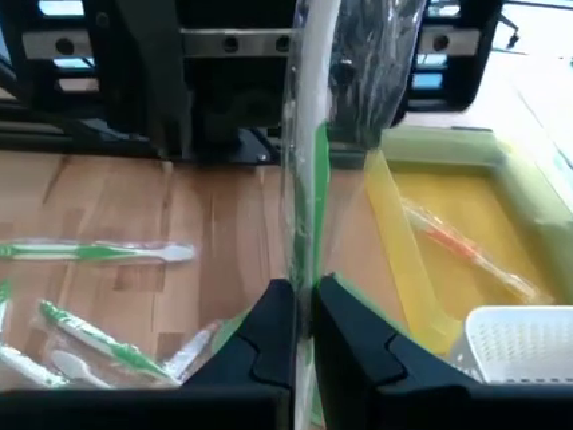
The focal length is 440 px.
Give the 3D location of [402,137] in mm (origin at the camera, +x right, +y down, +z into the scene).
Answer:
(138, -93, 528)

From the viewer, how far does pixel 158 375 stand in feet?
1.055

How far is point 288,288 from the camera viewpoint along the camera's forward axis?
0.097 metres

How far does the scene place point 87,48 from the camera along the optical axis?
5.95 inches

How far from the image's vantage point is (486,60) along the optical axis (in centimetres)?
17.4

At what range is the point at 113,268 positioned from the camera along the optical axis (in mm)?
387

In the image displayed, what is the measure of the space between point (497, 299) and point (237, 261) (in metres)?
0.258

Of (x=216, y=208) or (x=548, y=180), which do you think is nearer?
(x=216, y=208)

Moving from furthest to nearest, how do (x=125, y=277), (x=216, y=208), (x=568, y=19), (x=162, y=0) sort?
(x=568, y=19), (x=216, y=208), (x=125, y=277), (x=162, y=0)

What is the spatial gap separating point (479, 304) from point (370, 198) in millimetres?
157

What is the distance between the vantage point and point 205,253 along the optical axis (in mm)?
416

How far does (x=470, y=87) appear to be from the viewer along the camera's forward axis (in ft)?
0.586

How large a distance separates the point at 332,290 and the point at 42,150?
0.475m

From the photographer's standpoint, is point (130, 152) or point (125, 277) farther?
point (130, 152)

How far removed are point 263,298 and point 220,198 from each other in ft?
1.259

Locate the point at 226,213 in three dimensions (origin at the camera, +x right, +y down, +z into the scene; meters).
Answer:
(-0.063, -0.002, 0.456)

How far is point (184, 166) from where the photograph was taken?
491 mm
